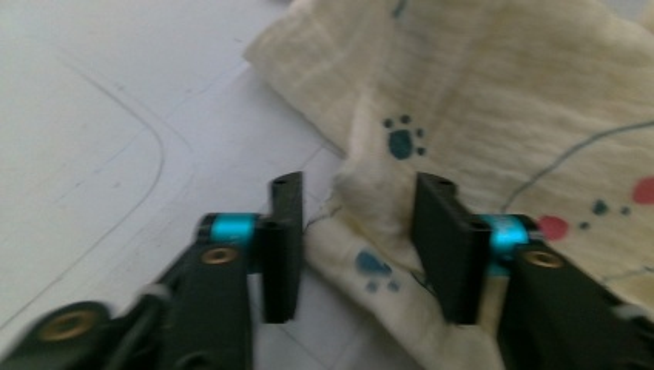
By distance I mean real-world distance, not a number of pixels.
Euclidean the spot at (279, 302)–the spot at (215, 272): 0.7 in
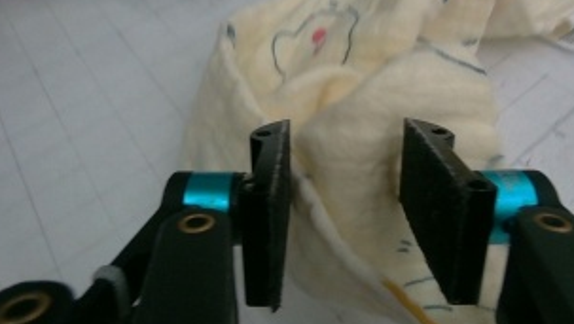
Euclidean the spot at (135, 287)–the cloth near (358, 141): 2.5 in
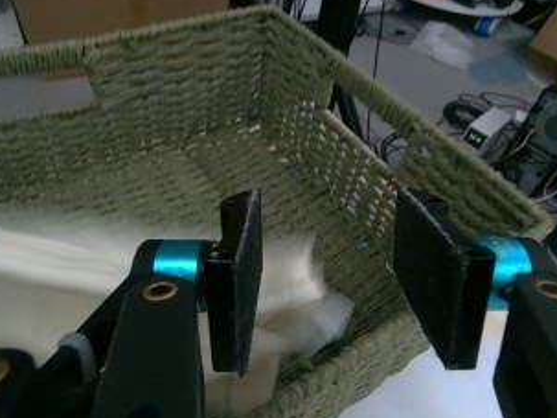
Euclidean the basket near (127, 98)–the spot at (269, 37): 4.9 in
